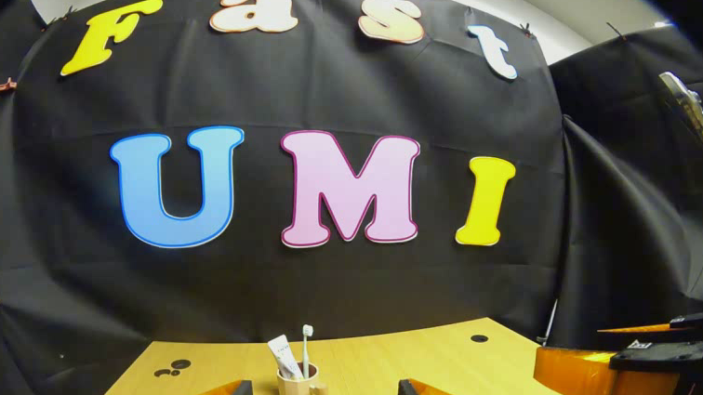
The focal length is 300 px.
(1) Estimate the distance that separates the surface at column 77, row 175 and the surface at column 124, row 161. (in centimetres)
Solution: 16.3 cm
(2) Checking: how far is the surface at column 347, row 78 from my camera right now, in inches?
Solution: Its depth is about 30.1 in.
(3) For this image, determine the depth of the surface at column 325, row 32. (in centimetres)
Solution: Roughly 76.0 cm.
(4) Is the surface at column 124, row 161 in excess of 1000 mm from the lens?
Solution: No.
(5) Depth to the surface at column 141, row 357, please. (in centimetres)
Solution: About 52.8 cm.
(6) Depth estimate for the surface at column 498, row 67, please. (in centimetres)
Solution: Roughly 86.3 cm from the viewpoint.
